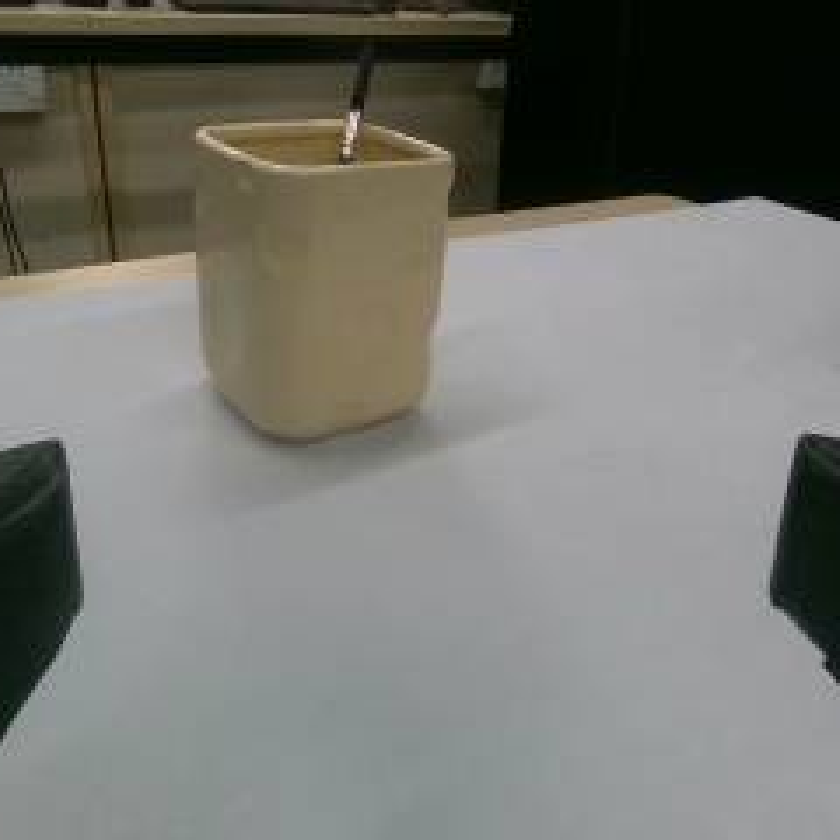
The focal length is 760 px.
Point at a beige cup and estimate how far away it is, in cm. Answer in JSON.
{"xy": [320, 232], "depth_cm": 25.5}
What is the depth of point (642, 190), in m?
1.473
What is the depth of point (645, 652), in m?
0.221
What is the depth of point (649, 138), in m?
1.422
